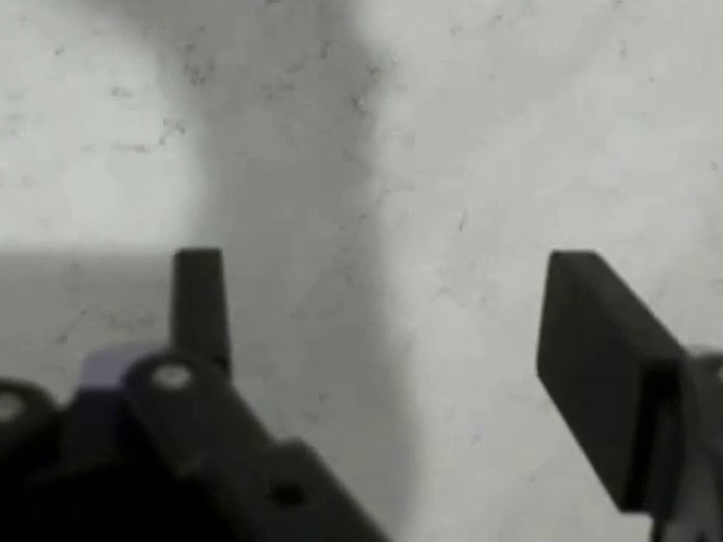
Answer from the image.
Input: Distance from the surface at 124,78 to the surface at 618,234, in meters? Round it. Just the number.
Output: 0.21
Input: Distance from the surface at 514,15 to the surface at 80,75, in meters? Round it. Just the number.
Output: 0.16
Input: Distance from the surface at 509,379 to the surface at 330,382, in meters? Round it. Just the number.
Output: 0.08
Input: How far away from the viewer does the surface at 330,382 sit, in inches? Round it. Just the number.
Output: 16
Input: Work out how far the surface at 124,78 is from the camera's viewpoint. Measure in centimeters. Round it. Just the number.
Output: 34
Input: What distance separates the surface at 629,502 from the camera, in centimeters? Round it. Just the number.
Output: 15
